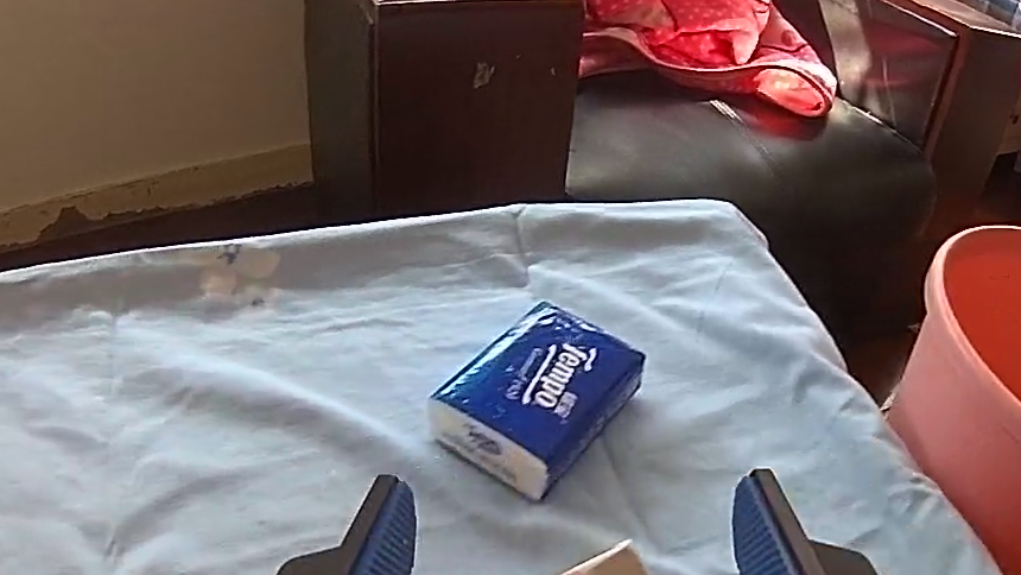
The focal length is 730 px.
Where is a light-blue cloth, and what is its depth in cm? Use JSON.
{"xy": [74, 461], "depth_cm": 23.9}
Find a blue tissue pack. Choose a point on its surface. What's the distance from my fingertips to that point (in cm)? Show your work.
Where the fingertips would meet: at (577, 496), depth ≈ 13.1 cm
Blue tissue pack: at (541, 391), depth ≈ 27.1 cm
Ahead = object depth - fingertip depth = 27.1 - 13.1 = 14.0 cm
Right of the fingertips ≈ -1.3 cm
Down from the fingertips ≈ -0.3 cm
Distance = √(ahead² + right² + down²) = √(14.0² + (-1.3)² + (-0.3)²) = 14.1 cm
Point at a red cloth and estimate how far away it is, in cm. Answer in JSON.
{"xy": [687, 11], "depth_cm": 93.4}
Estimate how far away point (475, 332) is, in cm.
33.3
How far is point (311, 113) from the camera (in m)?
1.143
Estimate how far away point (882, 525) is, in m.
0.266
